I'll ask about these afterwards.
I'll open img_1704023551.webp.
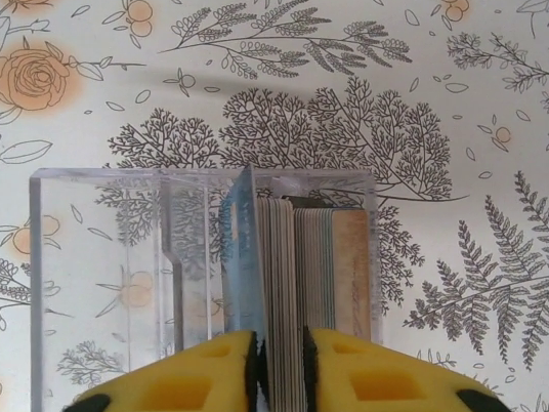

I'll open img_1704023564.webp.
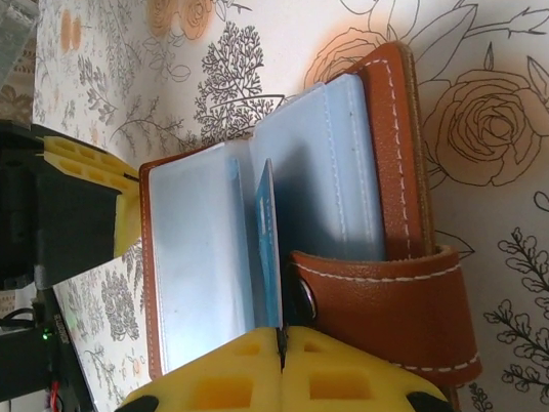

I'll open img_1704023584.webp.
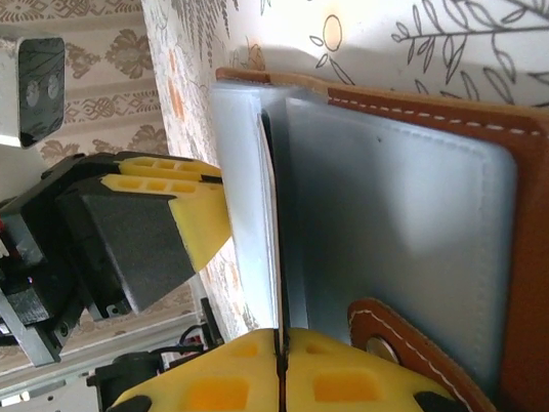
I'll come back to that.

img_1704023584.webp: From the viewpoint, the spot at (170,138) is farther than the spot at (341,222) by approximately 41 cm.
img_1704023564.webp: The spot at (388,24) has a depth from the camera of 11 cm.
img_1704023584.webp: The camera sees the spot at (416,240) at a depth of 7 cm.
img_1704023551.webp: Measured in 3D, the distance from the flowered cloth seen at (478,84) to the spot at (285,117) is 10 cm.
